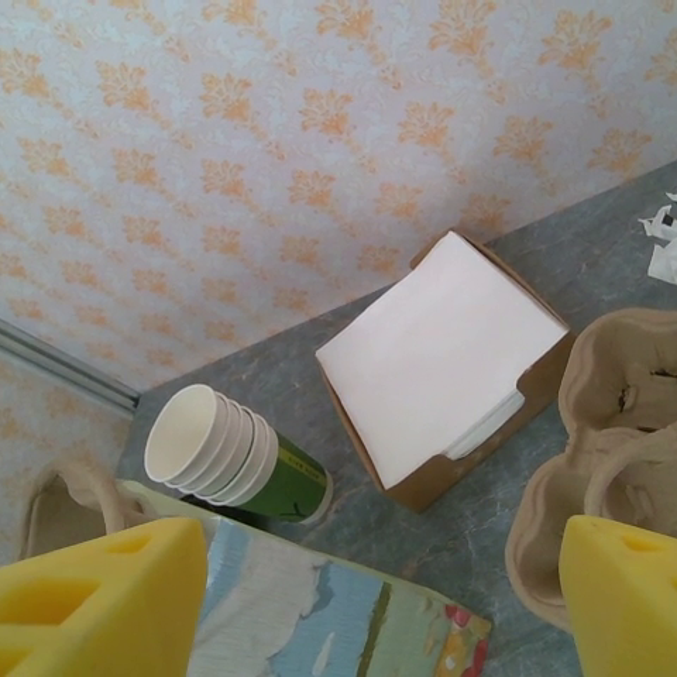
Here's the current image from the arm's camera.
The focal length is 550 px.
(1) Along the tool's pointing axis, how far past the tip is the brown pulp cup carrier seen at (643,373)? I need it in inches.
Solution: 11 inches
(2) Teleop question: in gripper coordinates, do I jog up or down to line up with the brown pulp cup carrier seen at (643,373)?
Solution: down
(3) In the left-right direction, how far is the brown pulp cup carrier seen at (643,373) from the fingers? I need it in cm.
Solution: 19 centimeters right
